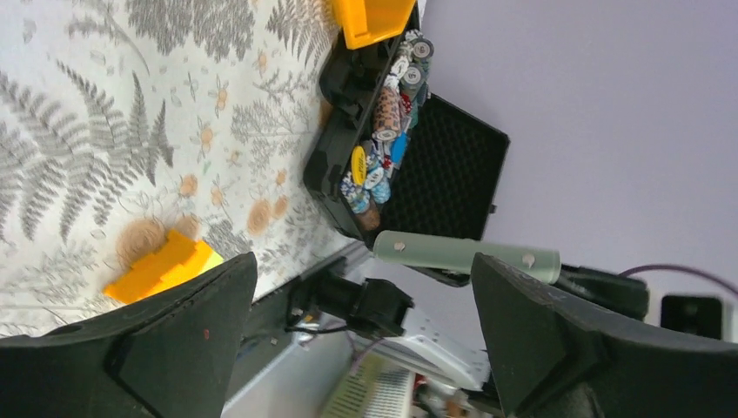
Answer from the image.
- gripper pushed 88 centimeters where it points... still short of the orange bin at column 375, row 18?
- No.
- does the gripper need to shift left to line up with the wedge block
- Yes.
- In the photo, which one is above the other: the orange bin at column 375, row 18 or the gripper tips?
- In the photo, the orange bin at column 375, row 18 is above the gripper tips.
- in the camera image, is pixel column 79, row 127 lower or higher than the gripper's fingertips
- In the camera image, pixel column 79, row 127 appears higher than the gripper's fingertips.
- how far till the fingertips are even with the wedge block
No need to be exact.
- The wedge block lies ahead of the gripper tips, along the gripper axis, by 6 centimeters.
